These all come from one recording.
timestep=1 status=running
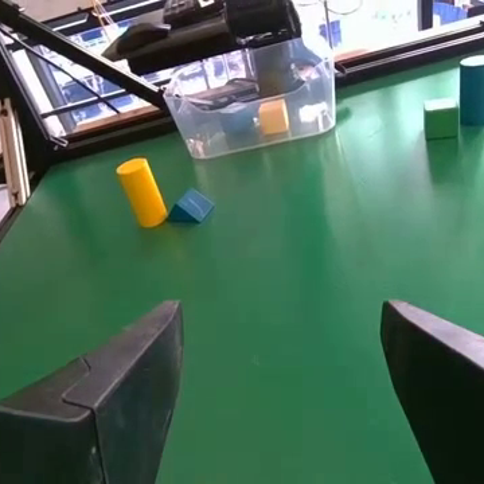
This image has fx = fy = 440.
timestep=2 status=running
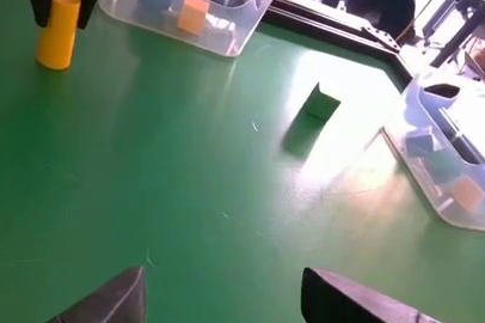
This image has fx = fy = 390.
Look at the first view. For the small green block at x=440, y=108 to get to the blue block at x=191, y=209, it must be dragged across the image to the left.
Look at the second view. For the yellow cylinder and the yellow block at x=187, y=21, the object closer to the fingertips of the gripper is the yellow cylinder.
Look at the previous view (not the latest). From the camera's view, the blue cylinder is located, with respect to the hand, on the right.
